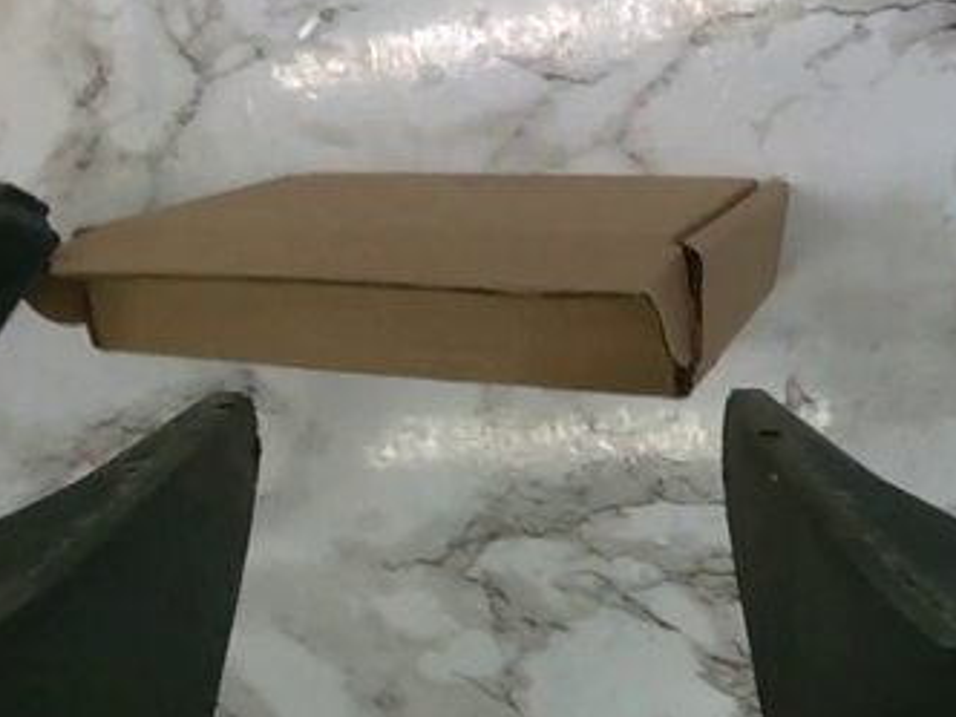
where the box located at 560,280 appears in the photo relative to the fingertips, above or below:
above
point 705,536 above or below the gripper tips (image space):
below
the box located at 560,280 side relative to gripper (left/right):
right
